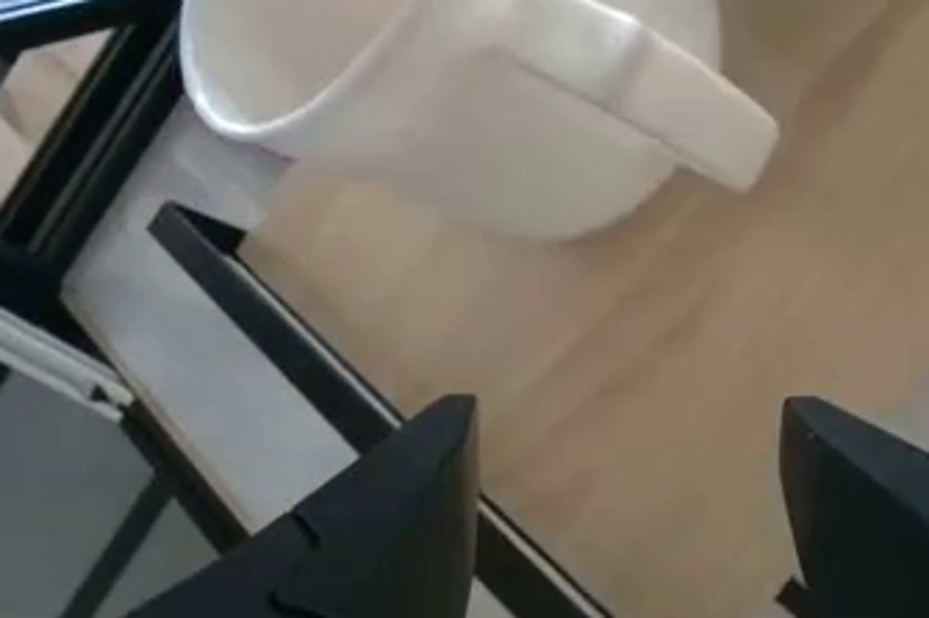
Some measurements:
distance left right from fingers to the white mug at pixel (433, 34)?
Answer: Just about 3.2 cm to the left.
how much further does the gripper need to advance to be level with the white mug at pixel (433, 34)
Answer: That'd be 5.6 cm.
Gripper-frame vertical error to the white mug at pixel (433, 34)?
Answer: It's 4.3 cm up in the gripper's frame.
